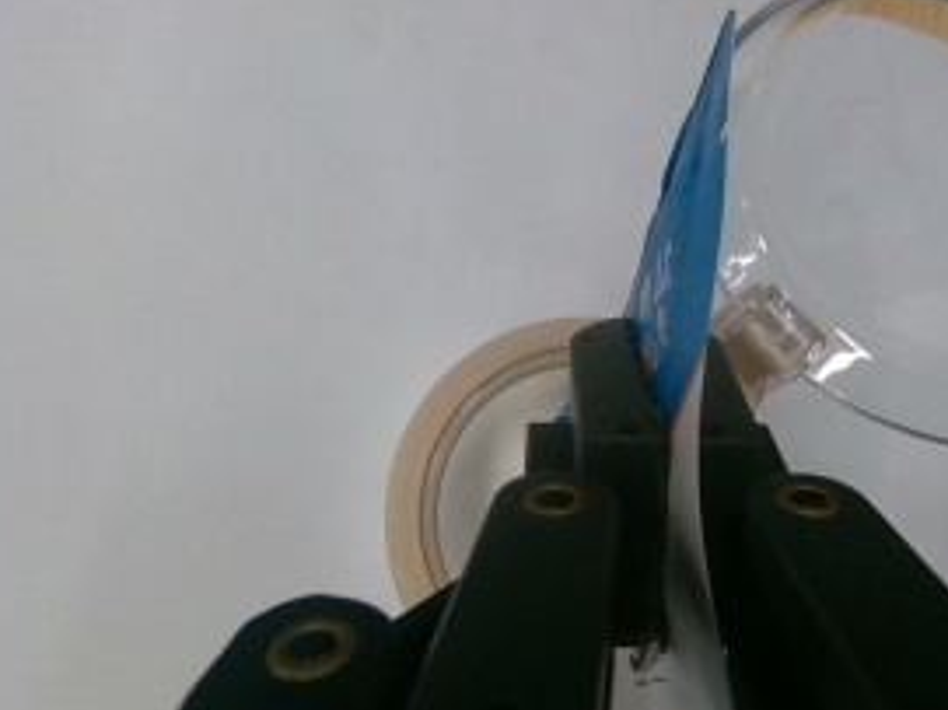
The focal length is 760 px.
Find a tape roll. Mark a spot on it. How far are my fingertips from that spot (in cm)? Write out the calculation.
Where the fingertips would meet: at (620, 369), depth ≈ 10.8 cm
Tape roll: at (501, 393), depth ≈ 15.3 cm
Ahead = object depth − fingertip depth = 15.3 − 10.8 = 4.5 cm
Right of the fingertips ≈ -2.2 cm
Down from the fingertips ≈ 0.3 cm
Total distance = √(ahead² + right² + down²) = √(4.5² + (-2.2)² + 0.3²) = 5.0 cm
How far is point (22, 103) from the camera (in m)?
0.232
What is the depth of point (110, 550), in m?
0.216
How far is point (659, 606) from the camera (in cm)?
8.8
